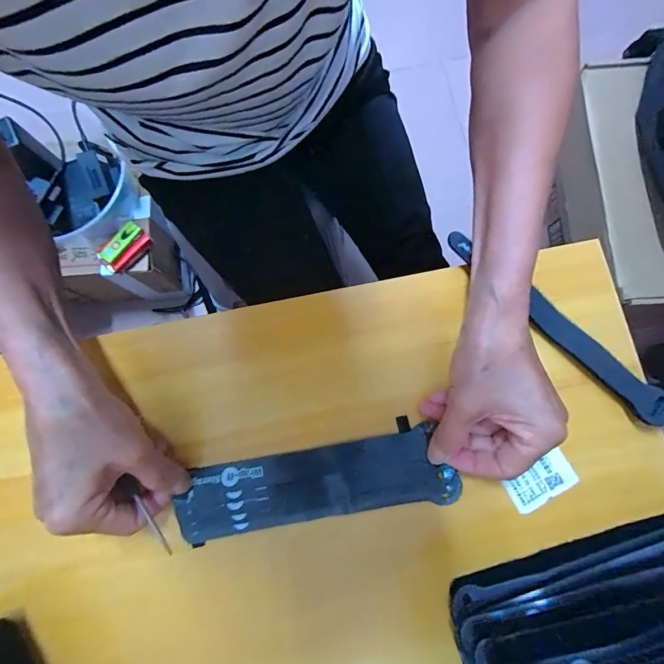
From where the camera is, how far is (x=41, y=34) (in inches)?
7.69

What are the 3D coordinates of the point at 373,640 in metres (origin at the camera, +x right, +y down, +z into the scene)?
(0.047, 0.346, 0.399)

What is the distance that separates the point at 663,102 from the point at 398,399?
52.9 centimetres

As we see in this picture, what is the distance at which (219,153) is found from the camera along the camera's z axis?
0.370 meters

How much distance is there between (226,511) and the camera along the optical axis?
0.253 meters

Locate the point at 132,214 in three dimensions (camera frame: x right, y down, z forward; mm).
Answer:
(-369, -217, 656)

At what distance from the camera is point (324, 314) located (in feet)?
0.946

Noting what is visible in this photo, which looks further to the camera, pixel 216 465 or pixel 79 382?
pixel 216 465

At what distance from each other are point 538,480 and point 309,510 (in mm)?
167

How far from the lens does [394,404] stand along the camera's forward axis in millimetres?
269

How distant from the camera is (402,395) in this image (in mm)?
270

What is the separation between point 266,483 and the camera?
10.04 inches

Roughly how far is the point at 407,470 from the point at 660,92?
574 mm

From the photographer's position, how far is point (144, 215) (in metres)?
0.662

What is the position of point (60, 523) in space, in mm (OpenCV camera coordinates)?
(-151, 106, 197)

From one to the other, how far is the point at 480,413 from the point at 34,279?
30.7 cm

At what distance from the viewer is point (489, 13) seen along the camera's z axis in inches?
8.91

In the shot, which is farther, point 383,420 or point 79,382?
point 383,420

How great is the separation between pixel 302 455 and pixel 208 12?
0.289m

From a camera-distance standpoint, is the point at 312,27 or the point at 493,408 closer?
the point at 493,408

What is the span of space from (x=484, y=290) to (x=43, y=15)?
0.945ft
